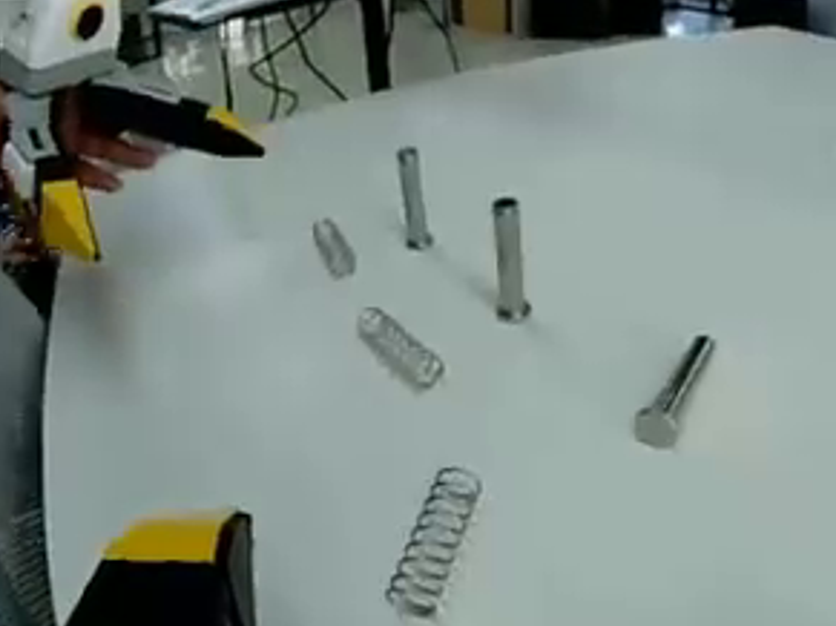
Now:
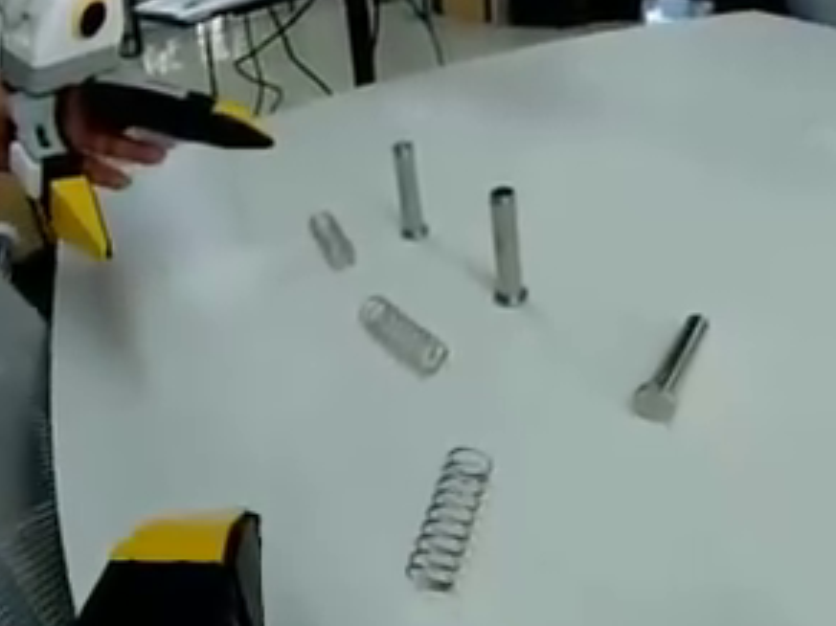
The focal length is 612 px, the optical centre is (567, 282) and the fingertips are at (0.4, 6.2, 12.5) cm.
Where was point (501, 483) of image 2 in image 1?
[490, 506]
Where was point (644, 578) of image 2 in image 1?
[639, 609]
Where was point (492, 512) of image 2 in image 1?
[480, 535]
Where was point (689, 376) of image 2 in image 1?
[694, 399]
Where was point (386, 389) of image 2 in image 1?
[380, 401]
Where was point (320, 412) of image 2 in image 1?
[311, 422]
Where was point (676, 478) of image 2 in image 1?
[678, 499]
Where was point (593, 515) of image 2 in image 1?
[587, 541]
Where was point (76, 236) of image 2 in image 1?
[64, 239]
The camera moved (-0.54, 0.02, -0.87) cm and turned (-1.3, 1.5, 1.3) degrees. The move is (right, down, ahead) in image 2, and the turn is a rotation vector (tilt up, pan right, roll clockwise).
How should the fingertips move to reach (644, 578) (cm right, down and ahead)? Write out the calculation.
Match in image 1: (639, 609)
Lens distortion: large, but it has little effect on this depth
Without the rotation = (639, 609) rotated by (1.3, -1.5, -1.3) degrees = (629, 589)
Shift in x = 629 − 644 = -15 px
Pixels from centre = 629 − 567 = 62 px
Depth = (focal length × move right − pixels from centre × move ahead) ÷ shift = (612 × (-0.54) − 62 × (-0.87)) ÷ (-15) = (-330.48 − (-53.94)) ÷ (-15) = -276.54 ÷ (-15) = 18.4 cm
Right of the camera ≈ 2.5 cm
Down from the camera ≈ 9.8 cm
Offset = (right, down, depth) − fingertips = (2.5, 9.8, 18.4) − (0.4, 6.2, 12.5) = (2.1, 3.6, 5.9) cm
Between the fingers? no
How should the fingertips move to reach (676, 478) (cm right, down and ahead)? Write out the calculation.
Match in image 1: (678, 499)
Lens distortion: too large to triangulate
Depth by eye ≈ 22.1 cm
Right of the camera ≈ 4.1 cm
Down from the camera ≈ 7.4 cm
Offset = (right, down, depth) − fingertips = (4.1, 7.4, 22.1) − (0.4, 6.2, 12.5) = (3.7, 1.2, 9.6) cm
Between the fingers? no
